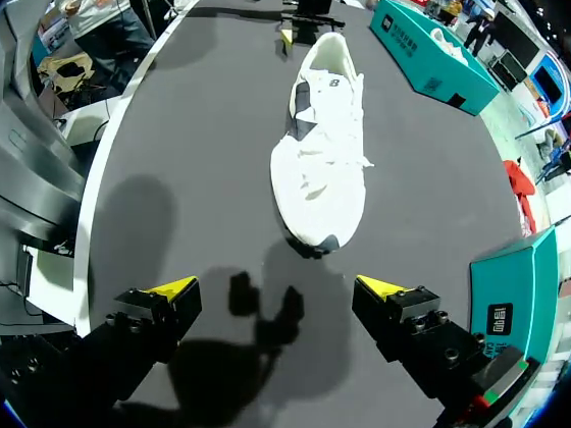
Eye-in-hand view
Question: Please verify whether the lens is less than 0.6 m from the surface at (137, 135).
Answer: Yes

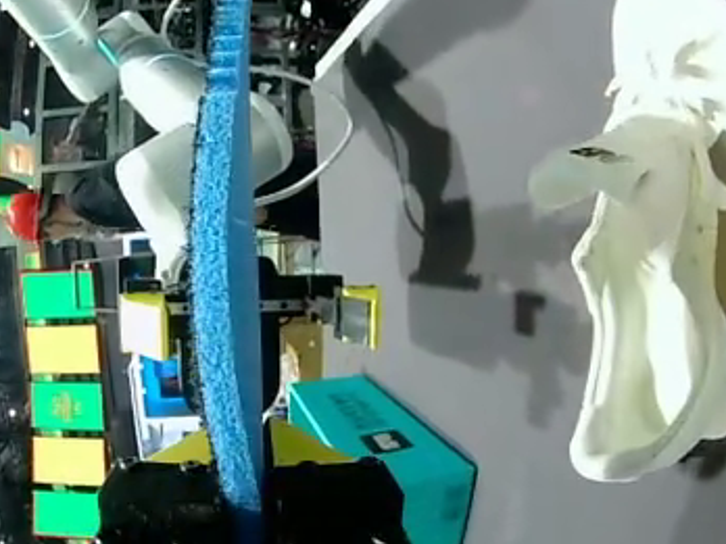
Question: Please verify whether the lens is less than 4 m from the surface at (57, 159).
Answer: Yes

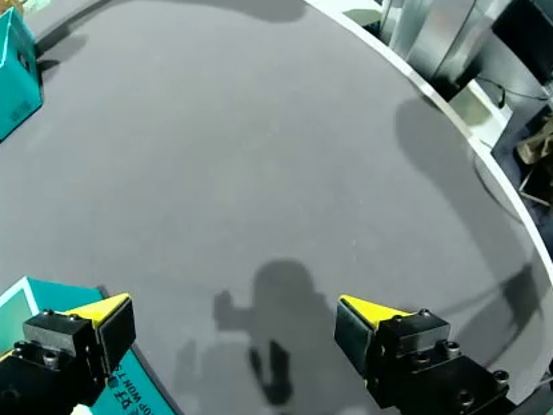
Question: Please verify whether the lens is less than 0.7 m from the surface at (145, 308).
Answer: Yes

